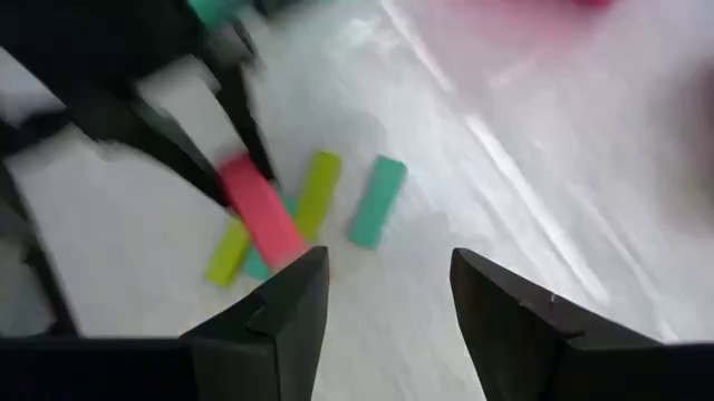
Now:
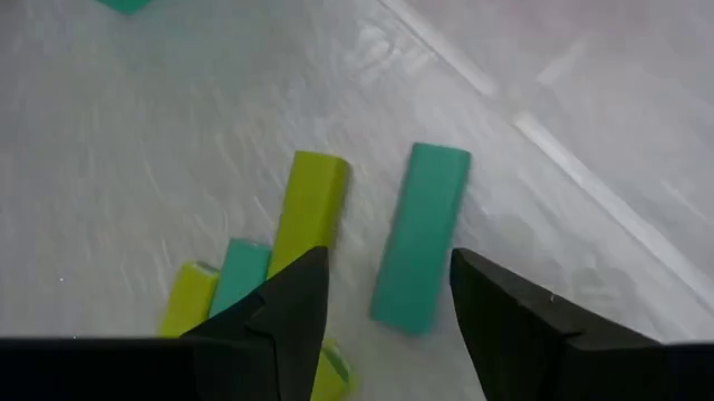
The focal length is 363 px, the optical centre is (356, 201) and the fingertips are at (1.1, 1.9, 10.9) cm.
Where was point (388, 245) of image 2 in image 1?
[359, 204]
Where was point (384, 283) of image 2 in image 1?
[356, 222]
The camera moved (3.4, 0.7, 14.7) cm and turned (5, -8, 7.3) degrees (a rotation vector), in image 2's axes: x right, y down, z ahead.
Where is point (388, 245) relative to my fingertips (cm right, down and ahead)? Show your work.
Same point in image 1: (359, 204)
Lens distortion: small
Corrected for the turn = (359, 204) rotated by (-5, 8, -7.3) degrees = (413, 232)
Disparity in x = 413 - 388 = 25 px
Pixels from centre = 413 - 356 = 57 px
Depth = (focal length * move right - pixels from centre * move ahead) / disparity = (363 * 3.4 - 57 * 14.7) / 25 = (1234.2 - 837.9) / 25 = 396.3 / 25 = 15.9 cm
Right of the camera = (x - centre x) * depth / focal length = (388 - 356) * 15.9 / 363 = 1.4 cm
Down from the camera = (y - centre y) * depth / focal length = (245 - 201) * 15.9 / 363 = 1.9 cm
Offset = (right, down, depth) - fingertips = (1.4, 1.9, 15.9) - (1.1, 1.9, 10.9) = (0.3, 0.0, 5.0) cm
Would the fingertips close on that exact spot? no
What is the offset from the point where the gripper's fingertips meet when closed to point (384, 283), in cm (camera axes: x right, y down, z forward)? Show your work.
Same point in image 1: (356, 222)
Lens distortion: small
Corrected for the turn = (356, 222) rotated by (-5, 8, -7.3) degrees = (412, 251)
Disparity in y = 251 - 283 = -32 px
Pixels from centre = 251 - 201 = 50 px
Depth = (focal length * move down - pixels from centre * move ahead) / disparity = (363 * 0.7 - 50 * 14.7) / (-32) = (254.1 - 735) / (-32) = -480.9 / (-32) = 15.0 cm
Right of the camera = (x - centre x) * depth / focal length = (384 - 356) * 15.0 / 363 = 1.2 cm
Down from the camera = (y - centre y) * depth / focal length = (283 - 201) * 15.0 / 363 = 3.4 cm
Offset = (right, down, depth) - fingertips = (1.2, 3.4, 15.0) - (1.1, 1.9, 10.9) = (0.1, 1.5, 4.1) cm
Would the fingertips close on that exact spot? no
